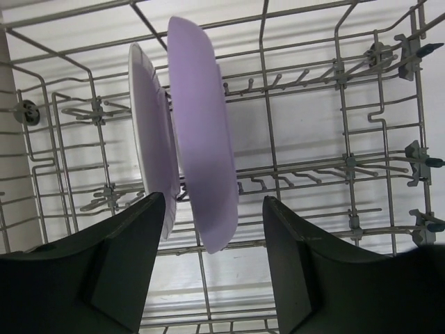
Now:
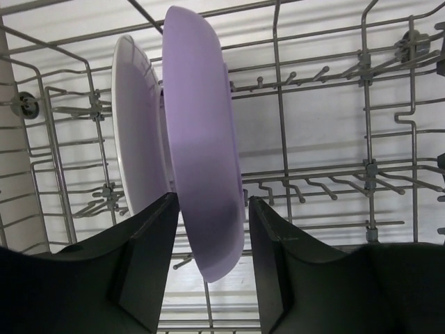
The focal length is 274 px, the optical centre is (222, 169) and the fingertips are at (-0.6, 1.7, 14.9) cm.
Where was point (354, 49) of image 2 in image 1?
[330, 58]
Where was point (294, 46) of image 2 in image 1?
[278, 56]
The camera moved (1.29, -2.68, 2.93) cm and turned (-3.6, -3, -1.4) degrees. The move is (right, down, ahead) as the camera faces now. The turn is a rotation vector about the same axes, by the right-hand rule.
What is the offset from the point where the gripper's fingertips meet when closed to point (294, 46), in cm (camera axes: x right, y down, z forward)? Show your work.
In image 1: (278, 56)
Lens distortion: small
Corrected for the turn = (278, 56) rotated by (3.6, 3, 1.4) degrees = (298, 35)
Parallax in y = 35 - 46 = -11 px
Pixels from centre = 35 - 169 = -134 px
Depth = (focal length * move down - pixels from centre * move ahead) / parallax = (274 * (-2.68) - (-134) * 2.93) / (-11) = (-734.32 - (-392.62)) / (-11) = -341.7 / (-11) = 31.1 cm
Right of the camera ~ 8.2 cm
Down from the camera ~ -14.1 cm
Offset = (right, down, depth) - fingertips = (8.2, -14.1, 31.1) - (-0.6, 1.7, 14.9) = (8.8, -15.8, 16.2) cm
Is that point where the fingertips would close? no
